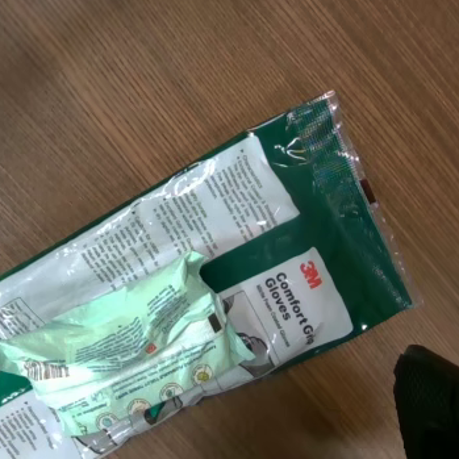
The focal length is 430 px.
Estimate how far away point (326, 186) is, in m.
0.238
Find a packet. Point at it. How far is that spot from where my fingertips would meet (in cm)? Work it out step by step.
Where the fingertips would meet: pixel (169, 374), depth ≈ 9.5 cm
Packet: pixel (267, 208), depth ≈ 23.8 cm
Ahead = object depth − fingertip depth = 23.8 − 9.5 = 14.3 cm
Right of the fingertips ≈ 5.3 cm
Down from the fingertips ≈ -4.2 cm
Distance = √(ahead² + right² + down²) = √(14.3² + 5.3² + (-4.2)²) = 15.8 cm
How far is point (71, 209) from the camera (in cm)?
25.1
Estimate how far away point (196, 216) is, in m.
0.237
